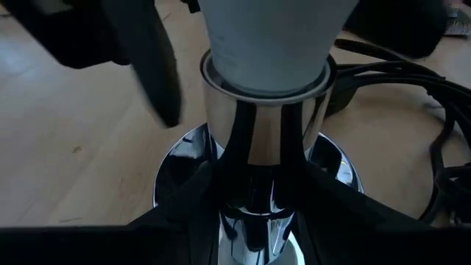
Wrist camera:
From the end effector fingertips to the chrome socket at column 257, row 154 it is 4 cm.
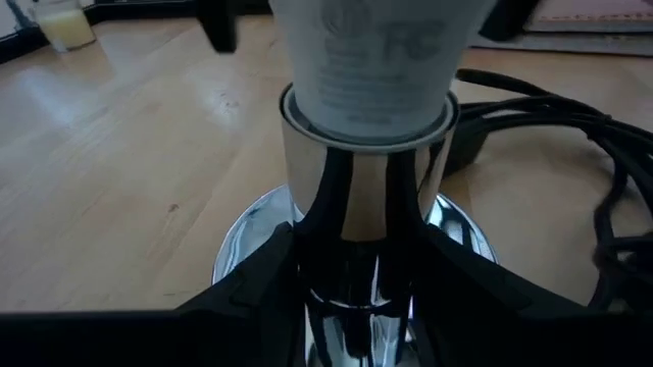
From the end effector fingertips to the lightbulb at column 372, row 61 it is 7 cm.
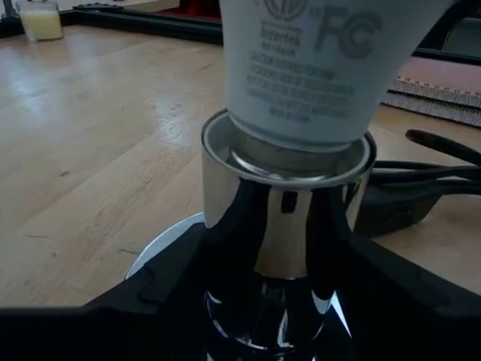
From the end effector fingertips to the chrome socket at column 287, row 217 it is 4 cm.
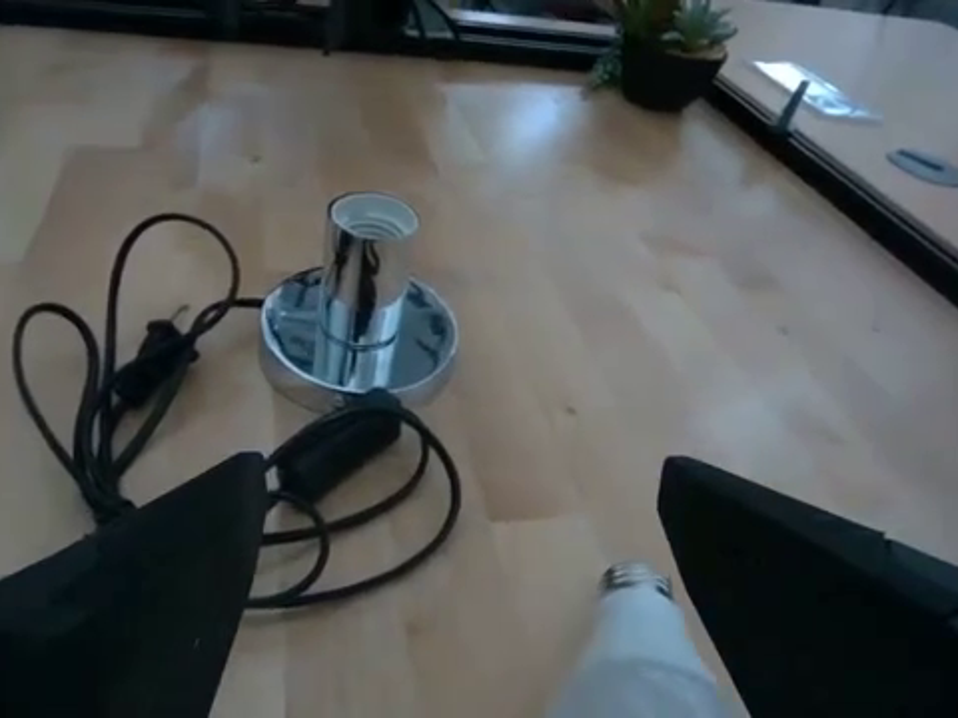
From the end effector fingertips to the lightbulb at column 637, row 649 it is 16 cm.
